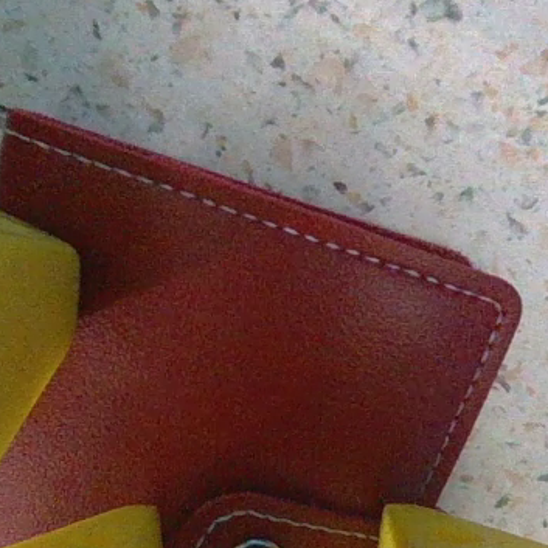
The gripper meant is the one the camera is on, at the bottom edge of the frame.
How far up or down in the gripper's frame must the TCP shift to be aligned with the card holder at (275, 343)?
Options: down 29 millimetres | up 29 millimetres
up 29 millimetres

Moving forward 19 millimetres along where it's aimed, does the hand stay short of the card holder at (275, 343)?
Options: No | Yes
No

